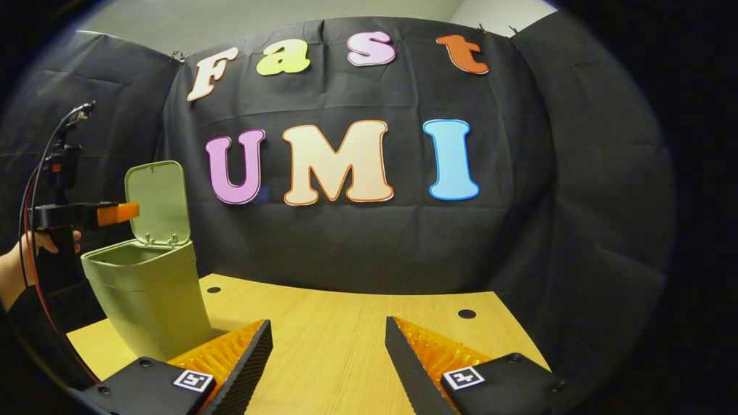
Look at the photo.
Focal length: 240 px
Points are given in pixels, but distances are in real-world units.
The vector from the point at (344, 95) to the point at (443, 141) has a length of 0.39 m.
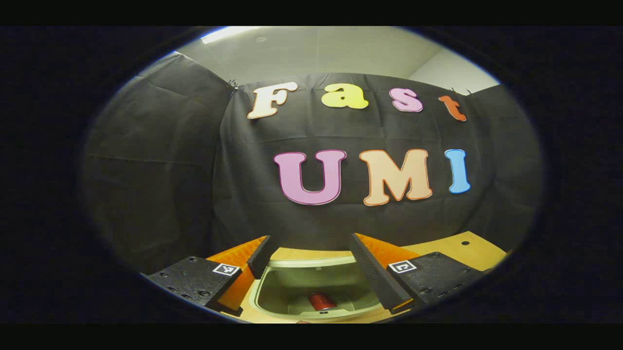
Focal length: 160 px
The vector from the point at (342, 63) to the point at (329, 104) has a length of 1.81 m.
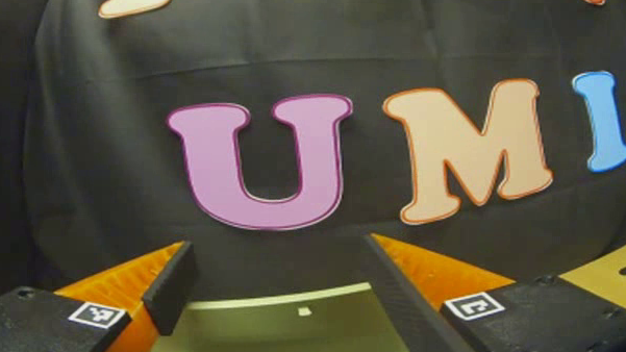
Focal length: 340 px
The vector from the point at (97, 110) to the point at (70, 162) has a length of 0.14 m.
